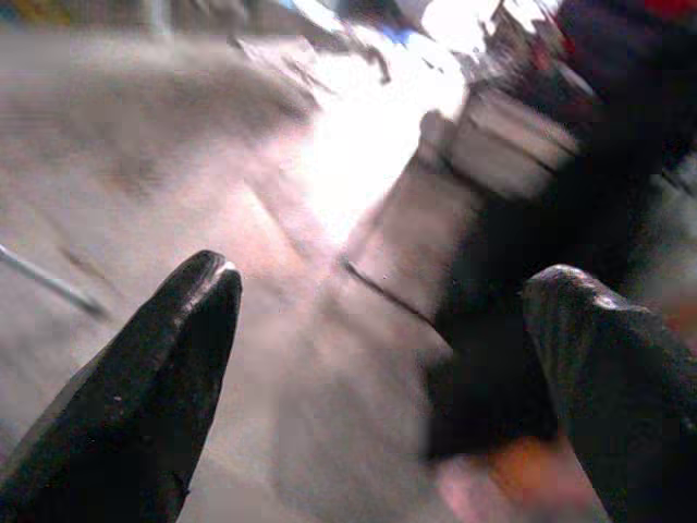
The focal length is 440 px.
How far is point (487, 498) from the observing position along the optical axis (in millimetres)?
840

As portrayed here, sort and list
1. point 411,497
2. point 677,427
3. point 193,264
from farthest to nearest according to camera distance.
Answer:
point 411,497, point 193,264, point 677,427

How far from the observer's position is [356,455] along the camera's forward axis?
0.835m

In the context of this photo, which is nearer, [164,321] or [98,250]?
[164,321]

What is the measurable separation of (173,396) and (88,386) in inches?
0.45

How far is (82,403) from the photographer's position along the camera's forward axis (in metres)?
0.056

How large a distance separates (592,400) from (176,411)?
0.226 feet

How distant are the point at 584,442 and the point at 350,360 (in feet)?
2.928

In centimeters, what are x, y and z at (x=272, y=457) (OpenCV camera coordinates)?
(-13.7, 35.8, 79.6)

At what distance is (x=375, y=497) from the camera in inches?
31.79

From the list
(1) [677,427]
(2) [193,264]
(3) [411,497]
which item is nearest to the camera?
(1) [677,427]

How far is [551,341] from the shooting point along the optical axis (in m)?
0.091

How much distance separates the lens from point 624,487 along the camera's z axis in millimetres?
69

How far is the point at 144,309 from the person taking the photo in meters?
0.072

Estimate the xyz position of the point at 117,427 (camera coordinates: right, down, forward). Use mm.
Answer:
(-29, 21, 55)

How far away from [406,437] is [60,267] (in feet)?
2.574

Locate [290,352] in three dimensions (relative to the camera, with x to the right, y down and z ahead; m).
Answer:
(-0.122, 0.197, 0.924)

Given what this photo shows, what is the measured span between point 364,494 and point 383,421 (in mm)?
137

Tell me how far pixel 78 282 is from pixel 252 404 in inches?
17.08

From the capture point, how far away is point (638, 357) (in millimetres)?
66

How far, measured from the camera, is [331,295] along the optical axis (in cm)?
106.9

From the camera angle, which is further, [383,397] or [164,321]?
[383,397]

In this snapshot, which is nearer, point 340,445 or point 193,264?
point 193,264
